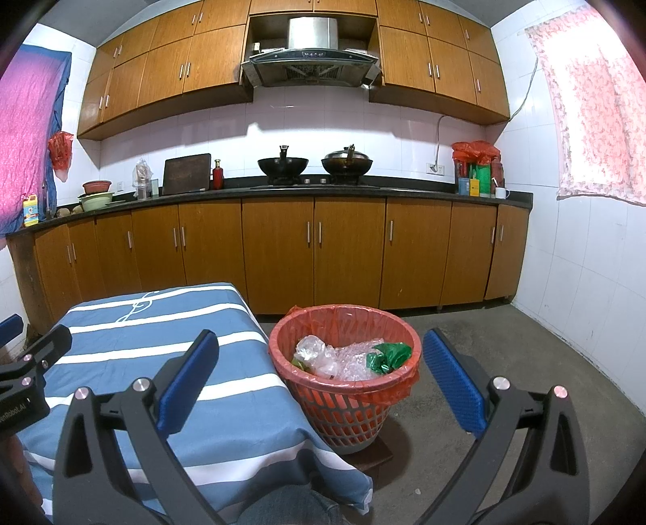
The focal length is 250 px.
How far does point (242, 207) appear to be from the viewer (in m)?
1.213

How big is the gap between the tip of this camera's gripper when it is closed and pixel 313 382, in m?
0.232

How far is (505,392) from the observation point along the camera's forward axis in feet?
0.198

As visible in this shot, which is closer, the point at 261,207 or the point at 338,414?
the point at 338,414

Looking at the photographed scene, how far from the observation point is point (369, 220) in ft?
4.161

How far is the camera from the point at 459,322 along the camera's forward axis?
4.427 ft

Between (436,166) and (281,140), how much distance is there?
1220mm

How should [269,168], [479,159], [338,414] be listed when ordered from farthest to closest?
[479,159] > [269,168] > [338,414]

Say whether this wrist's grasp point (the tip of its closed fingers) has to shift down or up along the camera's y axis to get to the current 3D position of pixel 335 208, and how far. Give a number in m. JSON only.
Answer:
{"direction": "up", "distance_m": 0.314}

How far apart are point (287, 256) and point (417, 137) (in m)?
1.378

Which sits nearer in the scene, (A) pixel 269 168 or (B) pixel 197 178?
(A) pixel 269 168

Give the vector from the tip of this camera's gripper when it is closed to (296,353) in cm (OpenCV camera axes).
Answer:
(-4.4, 11.8, 27.5)

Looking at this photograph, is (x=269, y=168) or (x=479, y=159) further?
(x=479, y=159)

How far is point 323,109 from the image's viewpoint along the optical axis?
5.187 ft

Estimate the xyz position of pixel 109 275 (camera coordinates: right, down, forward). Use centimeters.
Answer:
(-146.9, 8.4, 125.1)

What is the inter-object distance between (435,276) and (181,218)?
1.507 meters

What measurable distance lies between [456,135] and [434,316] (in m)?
1.484

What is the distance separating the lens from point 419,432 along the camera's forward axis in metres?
0.665

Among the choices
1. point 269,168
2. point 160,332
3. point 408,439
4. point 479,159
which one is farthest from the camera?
point 479,159

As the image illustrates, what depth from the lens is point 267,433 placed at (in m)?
0.234

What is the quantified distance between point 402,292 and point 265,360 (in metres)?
1.175

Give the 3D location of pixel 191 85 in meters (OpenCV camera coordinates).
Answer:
(-0.850, -1.160, 1.137)

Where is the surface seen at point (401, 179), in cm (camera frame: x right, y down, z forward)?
(60.4, -63.7, 174.3)

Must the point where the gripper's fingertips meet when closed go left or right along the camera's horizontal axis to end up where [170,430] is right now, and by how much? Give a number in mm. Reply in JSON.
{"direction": "left", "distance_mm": 52}

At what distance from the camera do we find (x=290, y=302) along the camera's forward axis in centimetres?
137.9

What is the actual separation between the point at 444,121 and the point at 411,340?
77.80 inches

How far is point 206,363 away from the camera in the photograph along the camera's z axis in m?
0.095
